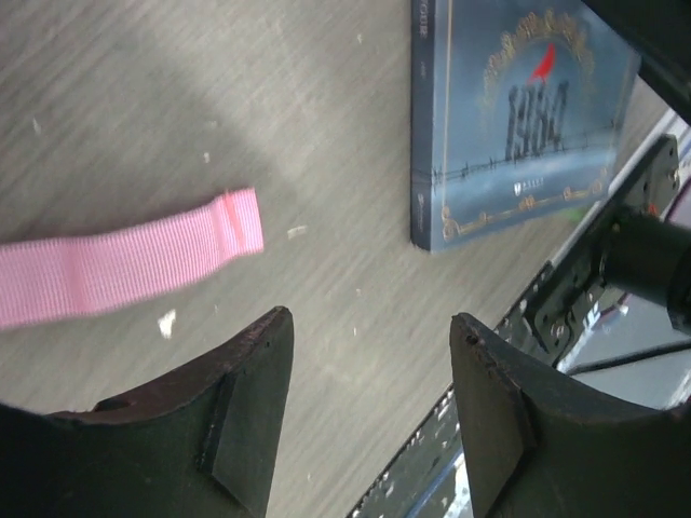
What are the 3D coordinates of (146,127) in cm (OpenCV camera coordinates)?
(-6.7, -4.4, 16.1)

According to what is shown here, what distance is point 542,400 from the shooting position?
7.1cm

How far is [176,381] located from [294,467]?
19.4 centimetres

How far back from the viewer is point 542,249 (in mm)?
326

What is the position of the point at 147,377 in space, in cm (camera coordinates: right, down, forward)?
(-7.9, 4.8, 19.2)

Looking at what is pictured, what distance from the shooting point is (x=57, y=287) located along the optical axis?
0.159 meters

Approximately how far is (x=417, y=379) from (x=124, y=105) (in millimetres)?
221

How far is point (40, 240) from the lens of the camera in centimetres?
15.6

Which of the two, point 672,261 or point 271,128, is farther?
point 672,261

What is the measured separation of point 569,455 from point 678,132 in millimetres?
434

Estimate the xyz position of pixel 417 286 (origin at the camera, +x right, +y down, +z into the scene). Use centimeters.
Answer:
(4.1, 1.6, 26.4)

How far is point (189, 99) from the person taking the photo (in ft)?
0.542

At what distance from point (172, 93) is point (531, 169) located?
0.614 ft

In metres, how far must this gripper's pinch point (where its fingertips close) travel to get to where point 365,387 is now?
0.132

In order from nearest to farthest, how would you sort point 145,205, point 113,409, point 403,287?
point 113,409, point 145,205, point 403,287

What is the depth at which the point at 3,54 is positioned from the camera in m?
0.135

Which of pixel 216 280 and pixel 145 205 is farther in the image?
pixel 216 280

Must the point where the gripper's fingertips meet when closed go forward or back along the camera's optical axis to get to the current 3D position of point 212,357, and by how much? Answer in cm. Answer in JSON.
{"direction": "back", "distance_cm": 4.7}

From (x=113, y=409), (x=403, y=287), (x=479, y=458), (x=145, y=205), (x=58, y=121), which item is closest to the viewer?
(x=113, y=409)

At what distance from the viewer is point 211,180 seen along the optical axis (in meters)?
0.179

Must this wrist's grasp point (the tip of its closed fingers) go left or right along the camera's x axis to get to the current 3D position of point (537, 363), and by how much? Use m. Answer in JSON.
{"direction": "right", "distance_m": 0.032}

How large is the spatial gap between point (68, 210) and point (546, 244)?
289 mm

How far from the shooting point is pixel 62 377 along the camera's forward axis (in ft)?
0.571

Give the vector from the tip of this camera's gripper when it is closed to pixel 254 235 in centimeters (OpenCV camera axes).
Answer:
(-4.5, -2.8, 4.6)

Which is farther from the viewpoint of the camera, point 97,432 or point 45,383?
point 45,383

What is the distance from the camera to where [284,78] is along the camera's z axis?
0.181m

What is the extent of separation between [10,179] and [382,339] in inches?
7.20
